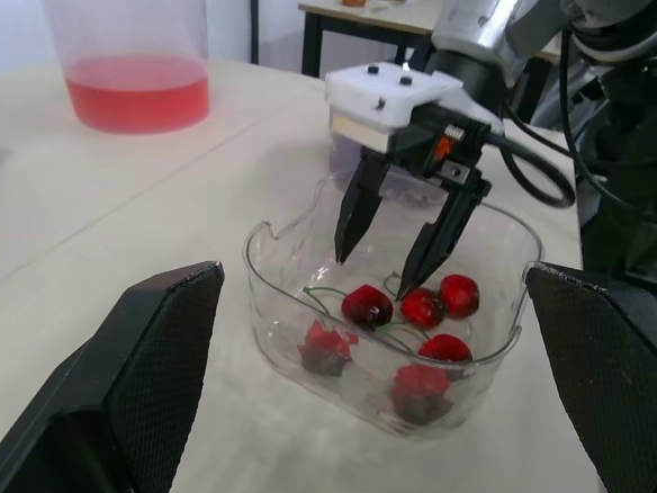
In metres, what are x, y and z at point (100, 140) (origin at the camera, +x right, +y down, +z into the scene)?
(-0.260, -0.121, 0.504)

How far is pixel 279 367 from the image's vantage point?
26.0 centimetres

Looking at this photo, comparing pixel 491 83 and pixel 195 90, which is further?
pixel 195 90

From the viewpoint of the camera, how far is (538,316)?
9.8cm

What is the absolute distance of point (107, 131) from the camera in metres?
0.512

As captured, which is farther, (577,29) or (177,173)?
(177,173)

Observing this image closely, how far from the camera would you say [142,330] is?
0.066m

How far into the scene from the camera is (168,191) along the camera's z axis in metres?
0.418

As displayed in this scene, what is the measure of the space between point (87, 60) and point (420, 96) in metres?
0.432

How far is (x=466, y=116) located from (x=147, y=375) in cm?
19.0

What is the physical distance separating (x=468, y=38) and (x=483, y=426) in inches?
8.24

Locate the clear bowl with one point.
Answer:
(268, 312)

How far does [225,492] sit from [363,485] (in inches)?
2.58

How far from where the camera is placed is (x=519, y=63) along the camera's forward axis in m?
0.240

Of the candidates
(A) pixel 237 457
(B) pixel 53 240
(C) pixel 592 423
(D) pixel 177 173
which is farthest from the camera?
(D) pixel 177 173

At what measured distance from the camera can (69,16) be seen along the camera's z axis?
455 millimetres

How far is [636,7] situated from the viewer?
0.244 metres

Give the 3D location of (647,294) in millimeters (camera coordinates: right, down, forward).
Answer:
(53, 8, 72)
